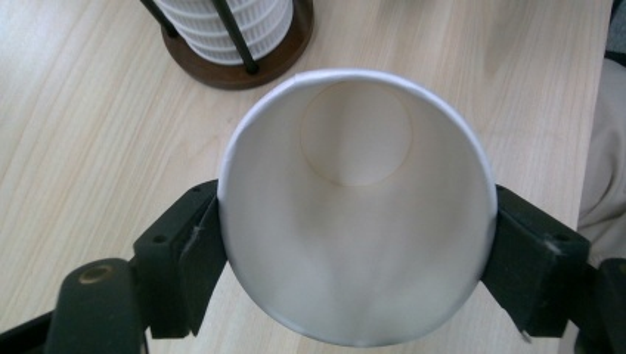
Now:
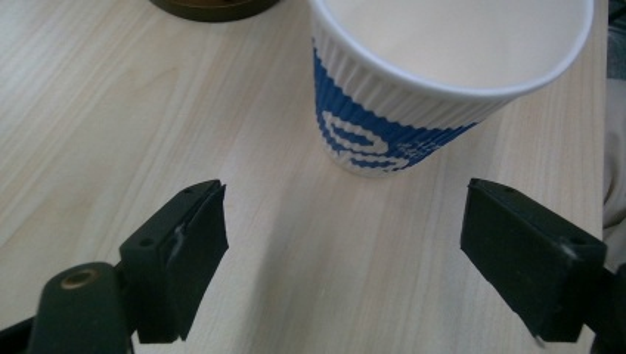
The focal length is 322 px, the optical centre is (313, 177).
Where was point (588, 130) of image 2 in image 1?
[570, 160]
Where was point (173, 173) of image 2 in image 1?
hidden
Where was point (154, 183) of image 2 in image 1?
hidden
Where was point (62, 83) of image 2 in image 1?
[135, 158]
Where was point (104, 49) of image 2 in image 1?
[160, 124]
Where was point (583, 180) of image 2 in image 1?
[561, 207]
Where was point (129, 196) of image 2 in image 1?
hidden
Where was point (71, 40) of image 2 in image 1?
[134, 119]
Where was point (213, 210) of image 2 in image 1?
on the gripper
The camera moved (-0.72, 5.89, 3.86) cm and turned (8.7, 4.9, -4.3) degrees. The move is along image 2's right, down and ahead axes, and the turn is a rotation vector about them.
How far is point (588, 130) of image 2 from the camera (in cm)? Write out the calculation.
Match in image 1: (570, 160)
Lens distortion: small
With the camera's turn undone = (570, 160) rotated by (-8.7, -4.9, 4.3) degrees = (528, 226)
Parallax in y = 226 - 130 = 96 px
Pixels from centre = 226 - 177 = 49 px
Depth = (focal length · move down - pixels from centre · move ahead) / parallax = (322 · 5.89 - 49 · 3.86) / 96 = (1896.58 - 189.14) / 96 = 1707.44 / 96 = 17.8 cm
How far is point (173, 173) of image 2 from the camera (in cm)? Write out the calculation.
Match in image 1: hidden, so can't triangulate
Depth by eye ≈ 15.5 cm
